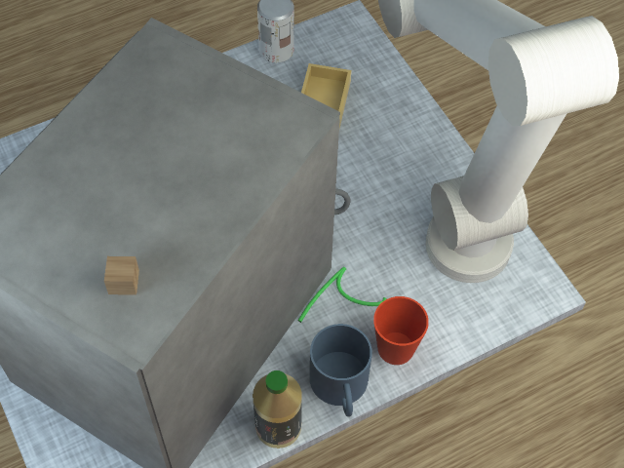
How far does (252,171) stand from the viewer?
52.57 inches

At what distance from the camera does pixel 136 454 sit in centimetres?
150.7

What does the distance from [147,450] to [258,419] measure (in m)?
0.164

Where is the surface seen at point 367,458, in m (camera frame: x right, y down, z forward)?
(0.132, 0.540, 2.513)

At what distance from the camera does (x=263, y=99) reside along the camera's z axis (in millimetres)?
1396

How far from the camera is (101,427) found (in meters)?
1.501

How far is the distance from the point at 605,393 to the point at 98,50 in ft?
5.811

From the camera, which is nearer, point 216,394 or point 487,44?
point 487,44

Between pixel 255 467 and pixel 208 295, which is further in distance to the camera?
pixel 255 467

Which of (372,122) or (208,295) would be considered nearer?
(208,295)

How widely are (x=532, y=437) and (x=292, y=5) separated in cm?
126.4

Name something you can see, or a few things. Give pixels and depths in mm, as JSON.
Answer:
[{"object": "bottle", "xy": [277, 409], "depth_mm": 1459}]

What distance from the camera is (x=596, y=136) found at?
9.934 feet

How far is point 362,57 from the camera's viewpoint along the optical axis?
6.470 ft

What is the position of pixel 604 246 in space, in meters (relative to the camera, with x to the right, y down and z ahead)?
(0.791, 0.033, 2.833)

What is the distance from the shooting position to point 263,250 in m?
1.369

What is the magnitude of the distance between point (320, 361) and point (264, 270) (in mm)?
280

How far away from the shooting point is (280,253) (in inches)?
56.67
